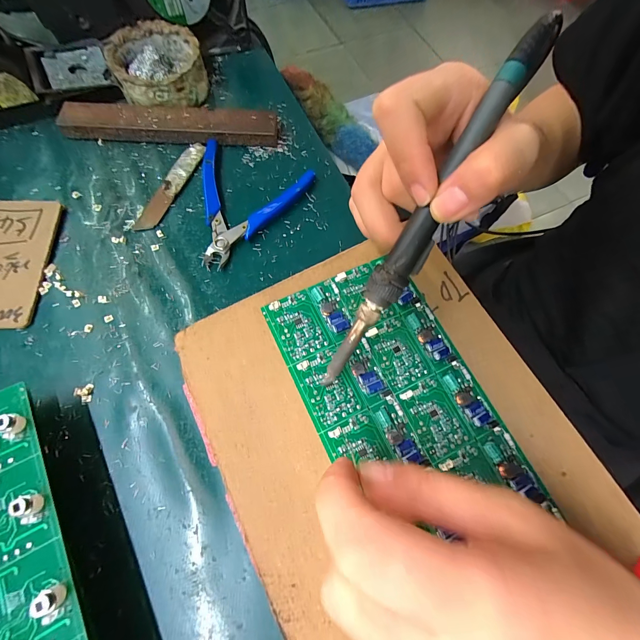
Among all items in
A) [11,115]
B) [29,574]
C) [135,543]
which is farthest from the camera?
[11,115]

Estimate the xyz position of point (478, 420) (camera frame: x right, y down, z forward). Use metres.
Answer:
(0.095, 0.060, 0.192)

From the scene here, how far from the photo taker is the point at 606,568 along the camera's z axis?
0.103 metres

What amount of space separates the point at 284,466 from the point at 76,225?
10.39 inches

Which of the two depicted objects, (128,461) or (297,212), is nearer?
(128,461)

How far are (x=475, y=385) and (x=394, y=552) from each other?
5.69 inches

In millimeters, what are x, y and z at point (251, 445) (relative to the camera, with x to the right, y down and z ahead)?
(-43, 79, 199)

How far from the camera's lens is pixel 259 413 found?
20.6 cm

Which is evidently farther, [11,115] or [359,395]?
[11,115]

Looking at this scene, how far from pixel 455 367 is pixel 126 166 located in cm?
33.1

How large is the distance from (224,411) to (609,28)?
367 millimetres

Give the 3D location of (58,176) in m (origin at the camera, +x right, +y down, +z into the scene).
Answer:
(-0.236, -0.130, 0.287)

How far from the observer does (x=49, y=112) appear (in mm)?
310

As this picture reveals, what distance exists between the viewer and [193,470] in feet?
0.684

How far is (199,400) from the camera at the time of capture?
0.678 ft

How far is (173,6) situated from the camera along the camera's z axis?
0.307 m

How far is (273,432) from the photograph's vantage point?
0.665ft

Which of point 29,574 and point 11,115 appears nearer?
point 29,574

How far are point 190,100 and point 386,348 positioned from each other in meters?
0.310

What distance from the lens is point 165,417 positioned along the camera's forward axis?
21.9 centimetres

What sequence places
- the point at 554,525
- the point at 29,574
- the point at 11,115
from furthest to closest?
the point at 11,115
the point at 29,574
the point at 554,525

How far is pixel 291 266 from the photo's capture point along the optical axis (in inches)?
10.39

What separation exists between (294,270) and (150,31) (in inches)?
11.55
